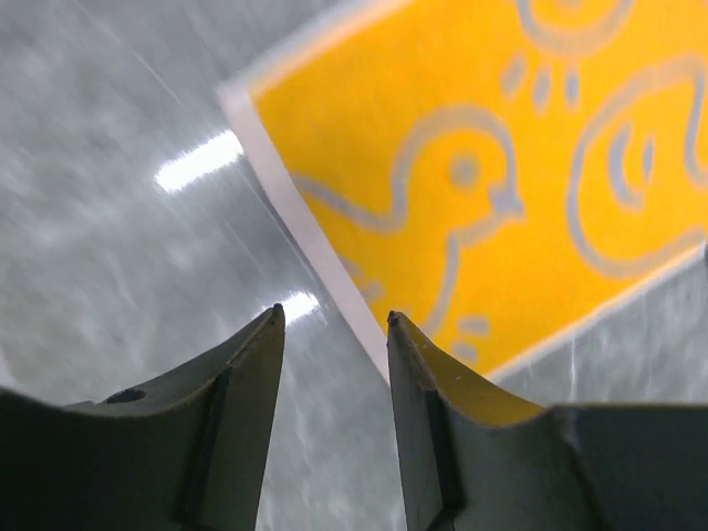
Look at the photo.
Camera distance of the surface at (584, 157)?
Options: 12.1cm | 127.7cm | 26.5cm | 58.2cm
26.5cm
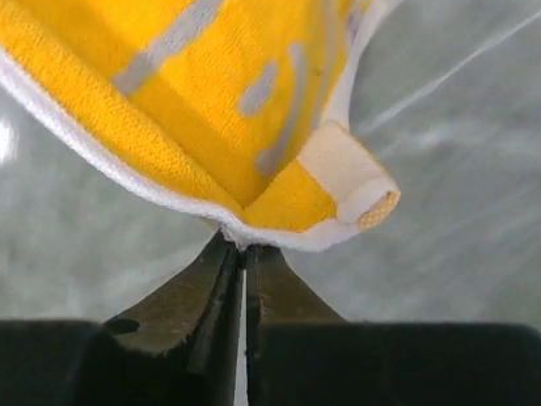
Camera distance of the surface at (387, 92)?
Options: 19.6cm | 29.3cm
29.3cm
